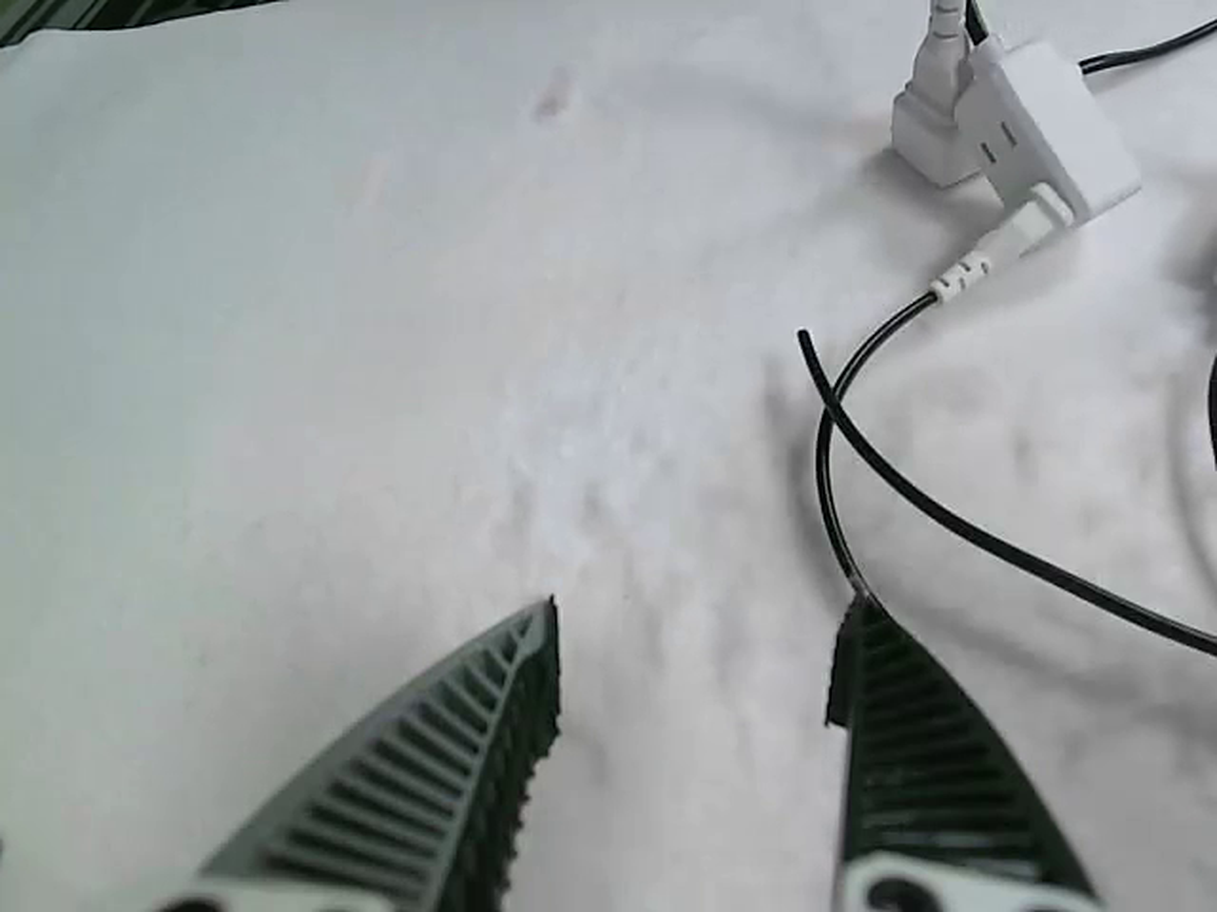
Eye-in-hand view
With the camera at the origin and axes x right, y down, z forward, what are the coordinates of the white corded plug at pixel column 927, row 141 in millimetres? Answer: 96, -95, 261
